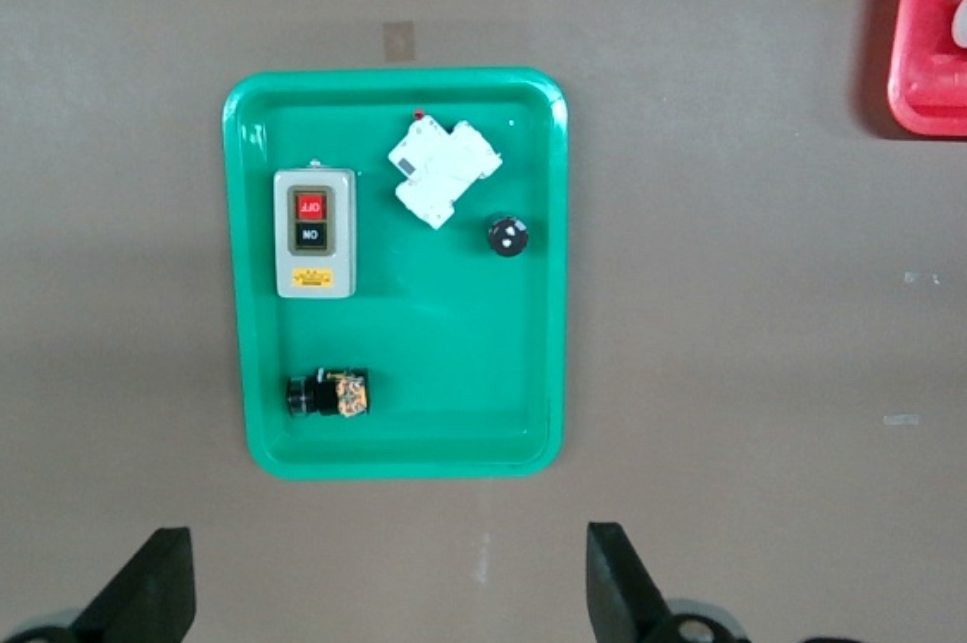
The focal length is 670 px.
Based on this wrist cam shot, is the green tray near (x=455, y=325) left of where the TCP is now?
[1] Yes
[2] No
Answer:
[2]
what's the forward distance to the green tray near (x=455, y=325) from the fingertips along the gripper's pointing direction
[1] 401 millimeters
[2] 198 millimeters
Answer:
[1]
